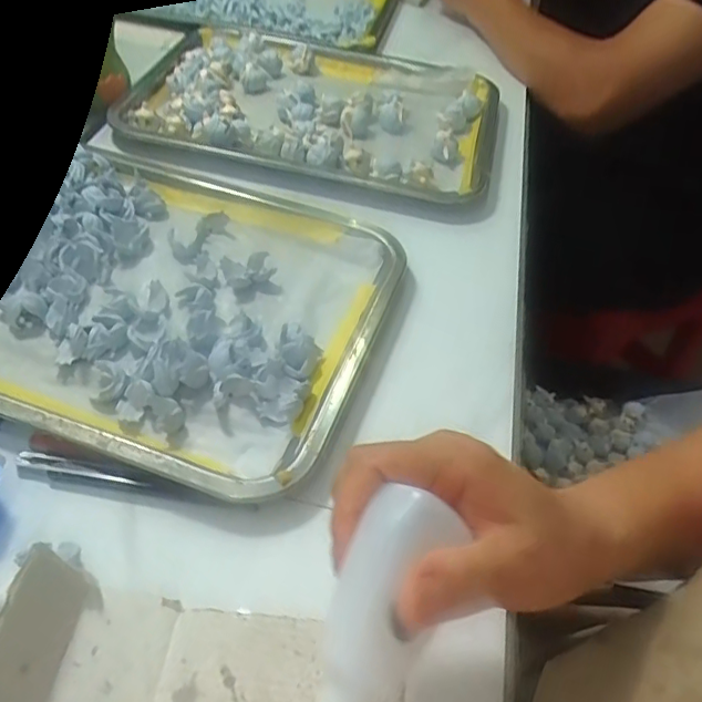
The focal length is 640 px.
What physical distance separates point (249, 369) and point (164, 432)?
0.211 feet

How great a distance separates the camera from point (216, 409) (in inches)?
15.28

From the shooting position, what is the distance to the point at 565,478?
755 millimetres

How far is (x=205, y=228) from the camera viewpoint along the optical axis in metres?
0.508

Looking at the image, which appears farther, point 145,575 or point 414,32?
point 414,32

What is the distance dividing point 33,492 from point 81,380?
0.076m

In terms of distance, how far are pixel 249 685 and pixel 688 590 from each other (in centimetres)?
19.5

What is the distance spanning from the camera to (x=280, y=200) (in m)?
0.540

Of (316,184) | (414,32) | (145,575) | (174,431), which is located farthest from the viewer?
(414,32)

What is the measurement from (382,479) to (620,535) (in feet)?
0.374

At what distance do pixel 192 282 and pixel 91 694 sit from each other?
0.267m

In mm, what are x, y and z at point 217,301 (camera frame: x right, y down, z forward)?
(-94, -35, 456)

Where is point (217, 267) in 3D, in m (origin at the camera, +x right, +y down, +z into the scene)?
(-0.098, -0.061, 0.471)

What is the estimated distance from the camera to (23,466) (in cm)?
35.4

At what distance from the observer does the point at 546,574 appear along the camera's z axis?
0.232 metres

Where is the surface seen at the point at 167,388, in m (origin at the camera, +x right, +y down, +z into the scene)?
(-0.111, 0.023, 0.391)

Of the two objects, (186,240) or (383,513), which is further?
(186,240)

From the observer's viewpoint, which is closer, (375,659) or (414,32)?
(375,659)

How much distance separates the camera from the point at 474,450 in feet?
0.803

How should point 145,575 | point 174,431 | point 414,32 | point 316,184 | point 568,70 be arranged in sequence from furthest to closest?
point 414,32
point 568,70
point 316,184
point 174,431
point 145,575

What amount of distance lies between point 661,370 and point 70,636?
1225 millimetres

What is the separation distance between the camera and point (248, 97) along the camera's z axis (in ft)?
2.122

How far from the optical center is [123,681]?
11.28 inches
